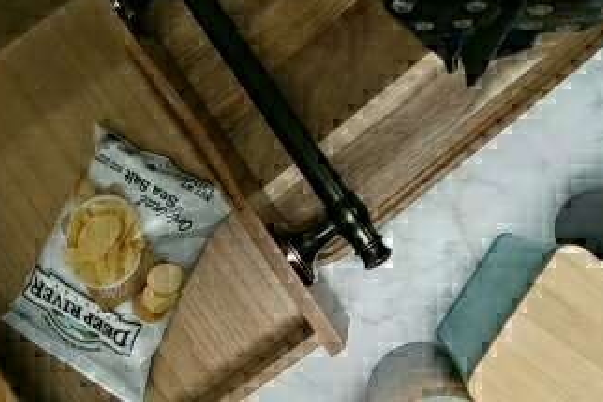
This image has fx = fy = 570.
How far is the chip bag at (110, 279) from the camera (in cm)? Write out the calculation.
Real size ≈ 17.4 cm
Opposite edges: (70, 364), (167, 161)
Size in pixels = √((167 − 70)² + (364 − 161)²) = 225 px
Depth = focal length × real size ÷ size in pixels = 570 × 17.4 ÷ 225 = 44.1 cm
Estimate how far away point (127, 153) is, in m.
0.443
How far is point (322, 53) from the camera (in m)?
0.496
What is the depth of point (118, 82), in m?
0.482
